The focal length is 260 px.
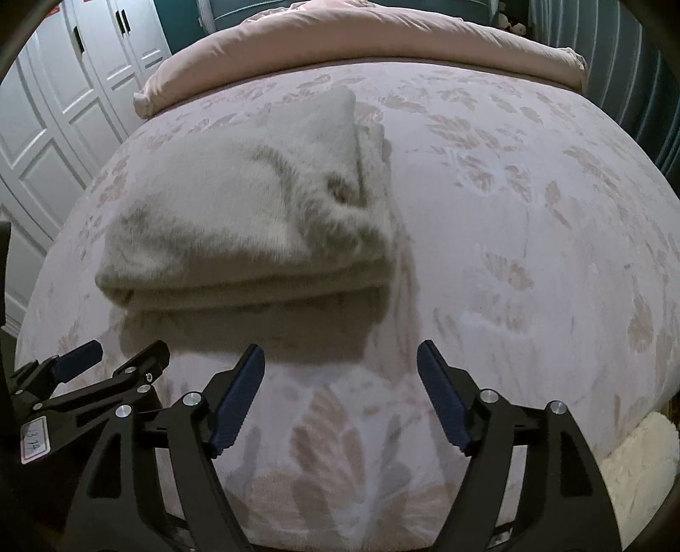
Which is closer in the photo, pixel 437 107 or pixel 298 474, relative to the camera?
pixel 298 474

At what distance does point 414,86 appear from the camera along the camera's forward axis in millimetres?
375

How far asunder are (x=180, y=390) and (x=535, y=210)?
34.6 cm

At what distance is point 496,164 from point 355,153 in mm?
184

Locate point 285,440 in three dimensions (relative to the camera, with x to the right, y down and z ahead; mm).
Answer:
(-33, 101, 135)

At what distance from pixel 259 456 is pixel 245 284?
0.373ft

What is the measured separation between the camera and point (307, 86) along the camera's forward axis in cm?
42.9

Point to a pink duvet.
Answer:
(361, 38)

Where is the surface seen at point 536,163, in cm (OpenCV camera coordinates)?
(24.4, -14.0, 23.0)

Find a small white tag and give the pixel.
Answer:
(33, 439)

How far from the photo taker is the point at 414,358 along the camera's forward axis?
152mm

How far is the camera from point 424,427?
0.129m

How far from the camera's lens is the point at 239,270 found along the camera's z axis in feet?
0.467

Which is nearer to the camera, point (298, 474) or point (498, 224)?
point (298, 474)

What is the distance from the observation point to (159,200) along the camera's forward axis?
0.150 meters

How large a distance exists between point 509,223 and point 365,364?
6.73 inches

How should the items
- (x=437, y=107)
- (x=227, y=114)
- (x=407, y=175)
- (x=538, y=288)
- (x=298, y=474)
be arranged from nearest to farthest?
(x=298, y=474) < (x=538, y=288) < (x=407, y=175) < (x=437, y=107) < (x=227, y=114)

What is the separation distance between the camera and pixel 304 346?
0.164 metres

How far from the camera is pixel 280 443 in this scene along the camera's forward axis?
0.135m
